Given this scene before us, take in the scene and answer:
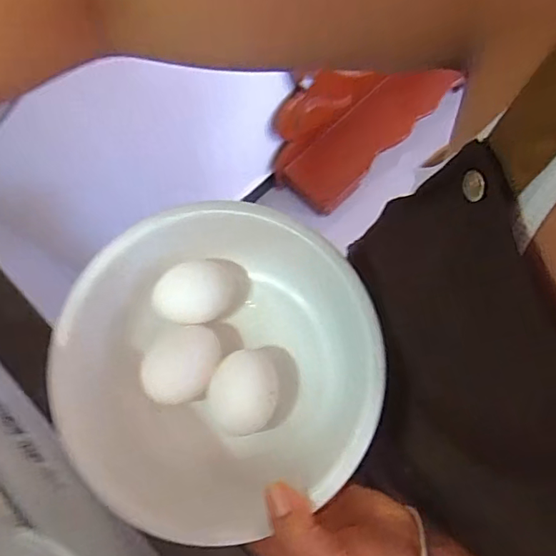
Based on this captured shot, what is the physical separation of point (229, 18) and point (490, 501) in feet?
0.94

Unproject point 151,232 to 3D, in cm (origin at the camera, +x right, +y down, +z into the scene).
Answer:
(-7.8, -2.7, 32.5)

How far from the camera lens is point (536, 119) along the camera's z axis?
22.1 centimetres

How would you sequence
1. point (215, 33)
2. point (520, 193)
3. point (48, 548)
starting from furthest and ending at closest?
point (215, 33)
point (520, 193)
point (48, 548)

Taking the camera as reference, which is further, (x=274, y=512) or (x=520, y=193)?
(x=274, y=512)

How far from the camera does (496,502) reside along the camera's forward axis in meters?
0.29

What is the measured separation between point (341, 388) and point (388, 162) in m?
1.28

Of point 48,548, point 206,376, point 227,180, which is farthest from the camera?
point 227,180

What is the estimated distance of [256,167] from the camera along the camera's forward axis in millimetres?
1536

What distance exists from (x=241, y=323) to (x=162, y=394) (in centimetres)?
7.3

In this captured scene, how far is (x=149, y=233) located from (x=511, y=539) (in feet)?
0.90

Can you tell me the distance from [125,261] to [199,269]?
4.7cm

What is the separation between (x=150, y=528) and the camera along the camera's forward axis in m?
0.28

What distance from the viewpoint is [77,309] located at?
1.047 ft

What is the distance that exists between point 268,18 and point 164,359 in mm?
203

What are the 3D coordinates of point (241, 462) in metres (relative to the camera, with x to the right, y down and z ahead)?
(-0.025, 0.123, 0.342)

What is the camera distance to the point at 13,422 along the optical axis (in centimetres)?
27.8

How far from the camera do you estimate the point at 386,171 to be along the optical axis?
1.56 m

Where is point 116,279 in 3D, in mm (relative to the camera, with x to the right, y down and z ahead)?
(-101, 2, 331)

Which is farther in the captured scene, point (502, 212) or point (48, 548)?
point (502, 212)

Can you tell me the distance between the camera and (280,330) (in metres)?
0.36

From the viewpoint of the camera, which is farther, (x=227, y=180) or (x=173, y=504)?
(x=227, y=180)

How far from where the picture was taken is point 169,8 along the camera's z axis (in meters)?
0.25
